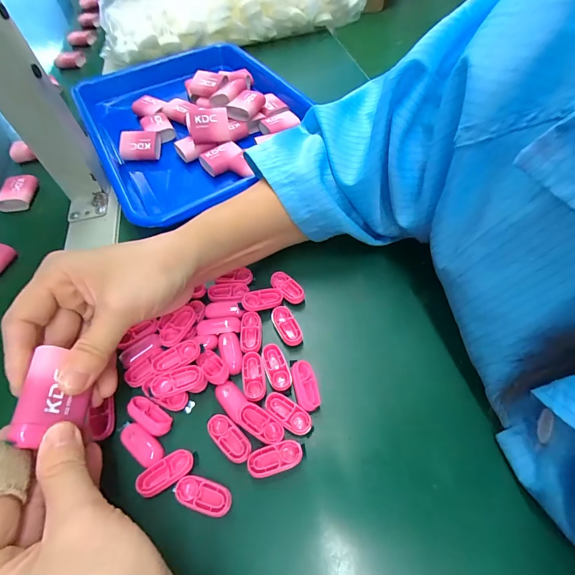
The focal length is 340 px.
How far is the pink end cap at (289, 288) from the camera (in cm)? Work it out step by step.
Edge pixels: (273, 273), (303, 302)
Real size ≈ 3.5 cm
Size in pixels = sqrt((303 - 273)^2 + (302 - 273)^2) = 42 px
Depth = focal length * real size / size in pixels = 340 * 3.5 / 42 = 28.3 cm
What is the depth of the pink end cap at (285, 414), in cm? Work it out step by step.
Edge pixels: (266, 396), (310, 432)
Real size ≈ 3.8 cm
Size in pixels = sqrt((310 - 266)^2 + (432 - 396)^2) = 57 px
Depth = focal length * real size / size in pixels = 340 * 3.8 / 57 = 22.7 cm
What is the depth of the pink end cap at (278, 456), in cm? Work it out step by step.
Edge pixels: (247, 468), (303, 450)
Real size ≈ 3.6 cm
Size in pixels = sqrt((303 - 247)^2 + (468 - 450)^2) = 59 px
Depth = focal length * real size / size in pixels = 340 * 3.6 / 59 = 20.7 cm
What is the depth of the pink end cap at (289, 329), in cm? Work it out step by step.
Edge pixels: (276, 307), (298, 346)
Real size ≈ 3.5 cm
Size in pixels = sqrt((298 - 276)^2 + (346 - 307)^2) = 45 px
Depth = focal length * real size / size in pixels = 340 * 3.5 / 45 = 26.4 cm
